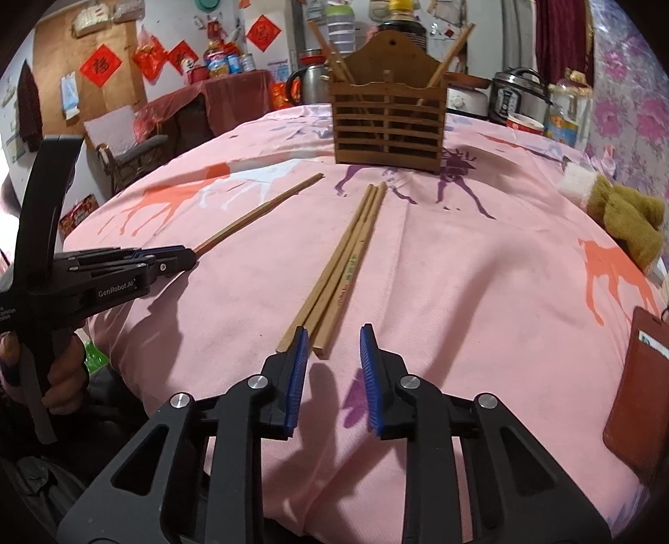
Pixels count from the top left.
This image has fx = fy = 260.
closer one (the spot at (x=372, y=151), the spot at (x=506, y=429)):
spot at (x=506, y=429)
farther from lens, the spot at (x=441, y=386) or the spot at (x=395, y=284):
spot at (x=395, y=284)
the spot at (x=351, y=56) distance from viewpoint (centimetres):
26.7
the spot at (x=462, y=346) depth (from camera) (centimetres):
12.9
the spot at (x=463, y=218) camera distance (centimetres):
22.4
